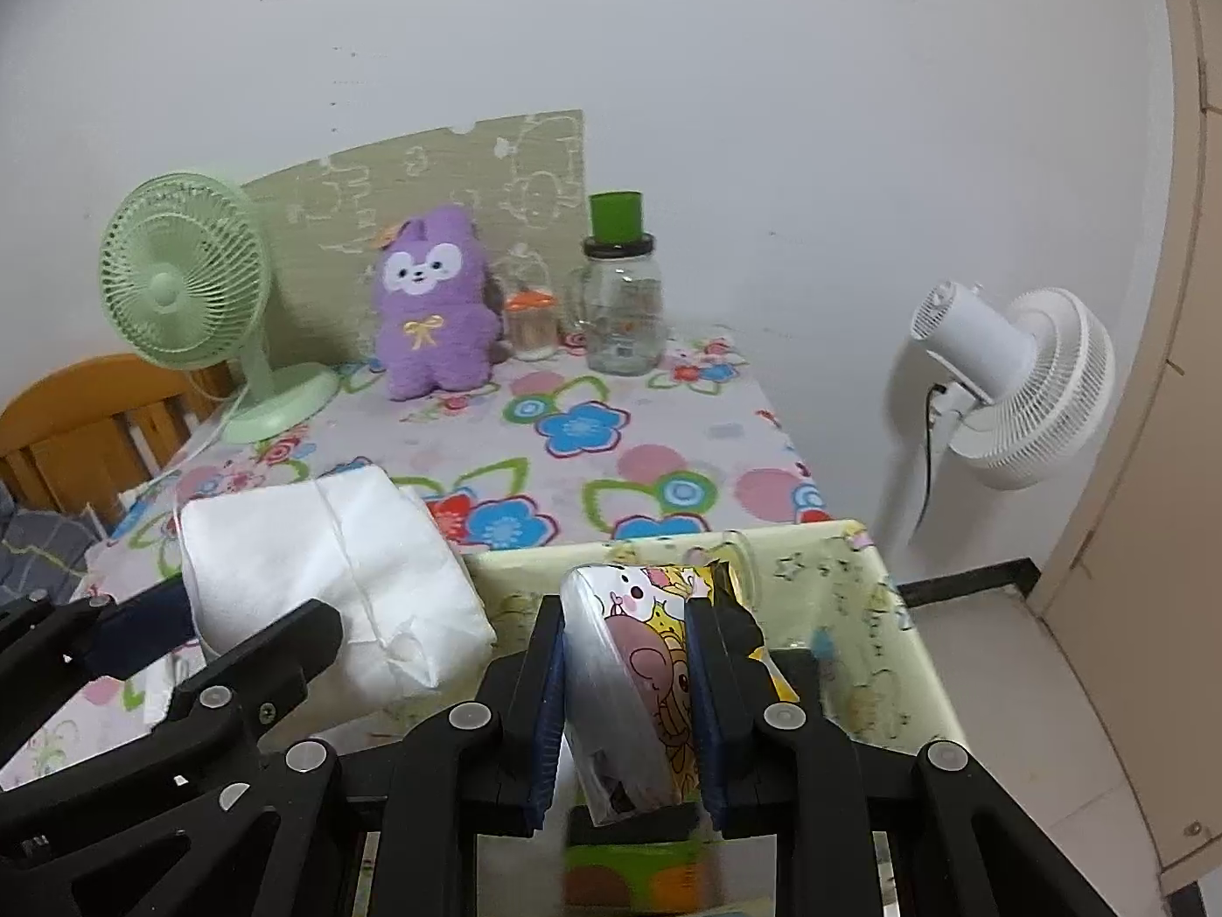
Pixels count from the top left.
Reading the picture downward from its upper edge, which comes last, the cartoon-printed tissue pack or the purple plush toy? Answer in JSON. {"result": "the cartoon-printed tissue pack"}
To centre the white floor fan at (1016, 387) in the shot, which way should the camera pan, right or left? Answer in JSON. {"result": "right"}
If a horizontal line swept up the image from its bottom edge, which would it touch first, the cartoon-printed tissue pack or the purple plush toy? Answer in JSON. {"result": "the cartoon-printed tissue pack"}
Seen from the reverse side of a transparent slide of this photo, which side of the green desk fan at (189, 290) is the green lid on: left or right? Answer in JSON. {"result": "left"}
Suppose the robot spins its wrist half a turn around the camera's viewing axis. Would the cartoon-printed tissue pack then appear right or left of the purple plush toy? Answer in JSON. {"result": "left"}
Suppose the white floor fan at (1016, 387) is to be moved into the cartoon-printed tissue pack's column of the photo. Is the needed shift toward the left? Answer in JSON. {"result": "yes"}
